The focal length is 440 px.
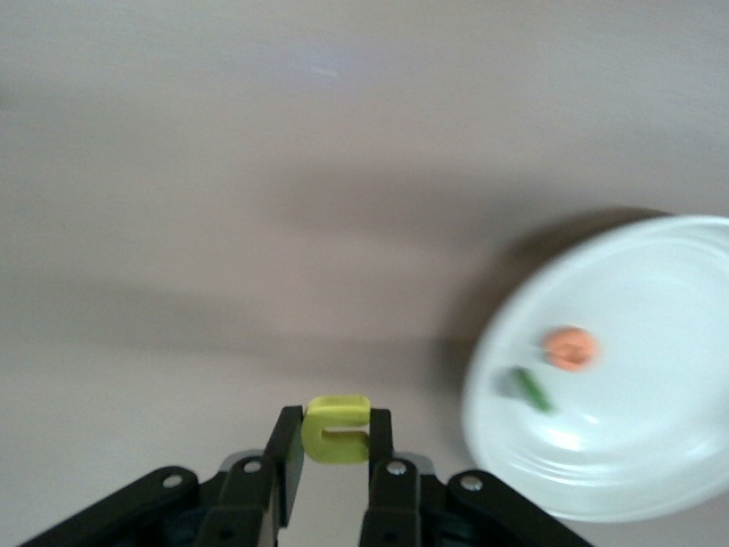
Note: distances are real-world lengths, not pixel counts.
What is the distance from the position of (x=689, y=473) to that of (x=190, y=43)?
0.372 meters

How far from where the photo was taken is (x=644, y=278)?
23.6 centimetres

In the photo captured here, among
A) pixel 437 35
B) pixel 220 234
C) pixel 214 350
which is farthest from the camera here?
pixel 214 350

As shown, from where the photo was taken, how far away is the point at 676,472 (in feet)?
0.921

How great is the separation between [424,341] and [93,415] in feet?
0.645

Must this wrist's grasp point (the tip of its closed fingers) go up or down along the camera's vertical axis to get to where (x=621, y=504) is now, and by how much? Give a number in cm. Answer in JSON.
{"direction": "down", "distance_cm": 8.8}

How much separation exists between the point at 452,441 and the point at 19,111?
0.936 feet

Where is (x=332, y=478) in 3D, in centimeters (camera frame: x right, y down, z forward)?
(-2.3, 13.1, 28.3)

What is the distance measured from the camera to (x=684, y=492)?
0.910ft

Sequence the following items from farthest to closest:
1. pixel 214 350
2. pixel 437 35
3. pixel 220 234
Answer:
pixel 214 350
pixel 220 234
pixel 437 35

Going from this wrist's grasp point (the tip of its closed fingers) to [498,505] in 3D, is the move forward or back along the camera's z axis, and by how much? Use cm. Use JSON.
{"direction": "back", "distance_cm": 6.3}

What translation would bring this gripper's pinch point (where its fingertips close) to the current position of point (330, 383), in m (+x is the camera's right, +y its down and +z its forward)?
(-0.010, 0.003, 0.092)

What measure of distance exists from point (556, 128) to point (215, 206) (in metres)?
0.168

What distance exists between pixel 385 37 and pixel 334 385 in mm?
182

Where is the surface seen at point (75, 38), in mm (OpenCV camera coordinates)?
(-122, -100, 183)

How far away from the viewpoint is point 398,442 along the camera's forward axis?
0.275 metres

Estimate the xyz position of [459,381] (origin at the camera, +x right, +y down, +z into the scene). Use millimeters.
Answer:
(54, 63, 260)

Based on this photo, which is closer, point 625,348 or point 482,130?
point 482,130

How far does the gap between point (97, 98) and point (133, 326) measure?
0.373 feet

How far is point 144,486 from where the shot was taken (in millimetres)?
109

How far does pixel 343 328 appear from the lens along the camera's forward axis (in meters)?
0.243

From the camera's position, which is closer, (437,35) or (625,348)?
(437,35)

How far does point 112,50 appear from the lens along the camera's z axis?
0.186 meters

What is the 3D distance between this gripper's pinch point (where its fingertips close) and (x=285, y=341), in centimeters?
9.0

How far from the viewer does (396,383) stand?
25.8 cm

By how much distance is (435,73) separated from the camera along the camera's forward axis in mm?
197
